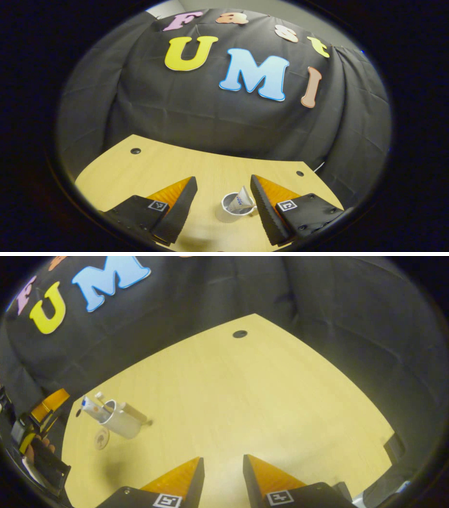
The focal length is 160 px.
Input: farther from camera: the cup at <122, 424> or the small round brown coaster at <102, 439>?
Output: small round brown coaster
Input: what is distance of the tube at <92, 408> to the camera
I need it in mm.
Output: 254
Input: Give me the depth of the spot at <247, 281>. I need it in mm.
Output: 556
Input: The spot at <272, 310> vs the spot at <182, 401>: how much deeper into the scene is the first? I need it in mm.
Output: 250
